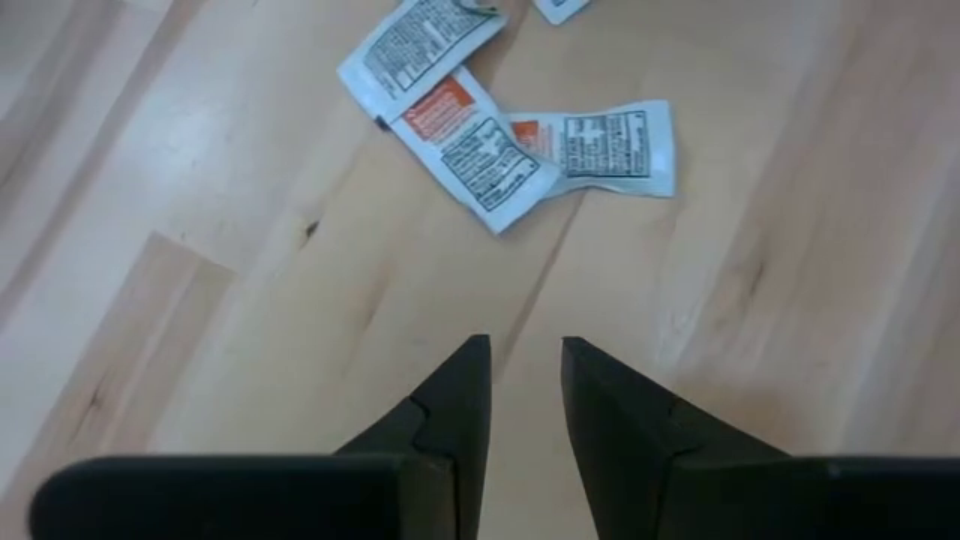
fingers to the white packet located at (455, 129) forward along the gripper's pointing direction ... 64mm
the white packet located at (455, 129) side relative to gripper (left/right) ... left
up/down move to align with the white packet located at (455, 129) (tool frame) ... up: 43mm
